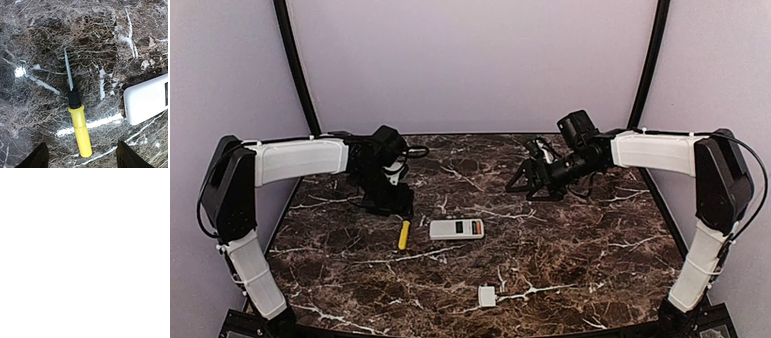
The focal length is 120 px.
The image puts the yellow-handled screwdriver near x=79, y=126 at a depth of 13.6 centimeters.
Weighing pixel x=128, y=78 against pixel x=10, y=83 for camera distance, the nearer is pixel x=10, y=83.
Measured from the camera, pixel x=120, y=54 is 14.7 centimeters away.
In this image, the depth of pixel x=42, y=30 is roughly 12.6 centimeters.
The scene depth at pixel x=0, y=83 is 12.8 centimeters.
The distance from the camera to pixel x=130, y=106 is 14.2 centimeters.
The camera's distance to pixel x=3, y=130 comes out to 13.8 centimeters.
